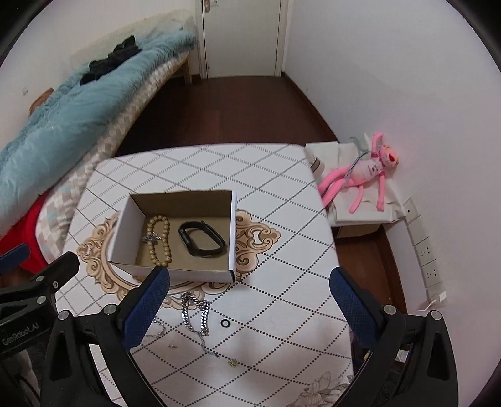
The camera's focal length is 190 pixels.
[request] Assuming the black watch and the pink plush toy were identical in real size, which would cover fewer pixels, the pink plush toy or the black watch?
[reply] the pink plush toy
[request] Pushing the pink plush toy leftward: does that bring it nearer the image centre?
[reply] yes
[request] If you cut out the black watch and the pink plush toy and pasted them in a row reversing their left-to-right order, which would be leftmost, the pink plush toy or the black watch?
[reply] the pink plush toy
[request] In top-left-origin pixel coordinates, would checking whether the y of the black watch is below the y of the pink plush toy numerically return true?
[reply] no
